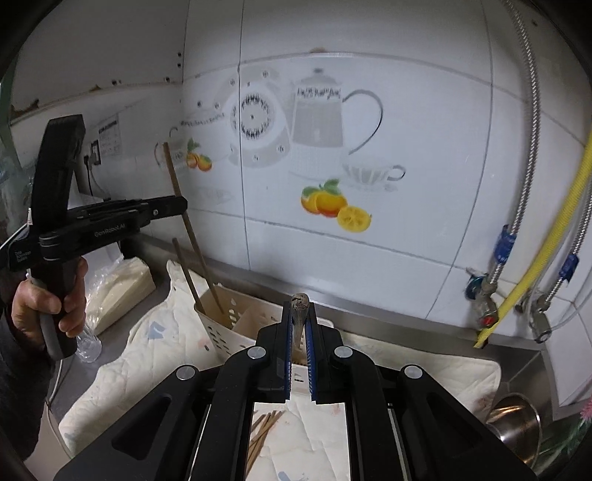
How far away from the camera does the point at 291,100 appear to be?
0.807 feet

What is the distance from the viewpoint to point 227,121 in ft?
0.959

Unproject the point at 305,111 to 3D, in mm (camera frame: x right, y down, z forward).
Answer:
(13, -176, 248)

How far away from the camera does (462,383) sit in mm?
286

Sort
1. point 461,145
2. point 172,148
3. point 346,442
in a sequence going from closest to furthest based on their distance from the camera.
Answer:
1. point 461,145
2. point 346,442
3. point 172,148

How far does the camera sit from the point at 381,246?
0.988 ft

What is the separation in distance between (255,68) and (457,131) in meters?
0.270

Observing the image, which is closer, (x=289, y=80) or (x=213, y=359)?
(x=289, y=80)

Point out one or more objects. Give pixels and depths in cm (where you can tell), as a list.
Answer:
- holder [218,333]: 30.8 cm
- yellow hose [547,244]
- white quilted cloth [147,355]: 35.6 cm
- metal bowl [518,422]

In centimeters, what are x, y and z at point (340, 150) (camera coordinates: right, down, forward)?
(5.6, -12.5, 25.7)

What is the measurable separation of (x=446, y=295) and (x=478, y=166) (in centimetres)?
19.7

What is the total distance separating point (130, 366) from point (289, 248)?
401 mm

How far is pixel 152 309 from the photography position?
440 millimetres

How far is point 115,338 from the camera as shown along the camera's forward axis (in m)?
0.386

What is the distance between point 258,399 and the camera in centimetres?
6.4

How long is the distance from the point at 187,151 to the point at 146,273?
0.344 m

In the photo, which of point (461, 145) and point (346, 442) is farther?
point (346, 442)

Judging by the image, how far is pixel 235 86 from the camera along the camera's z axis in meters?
0.258
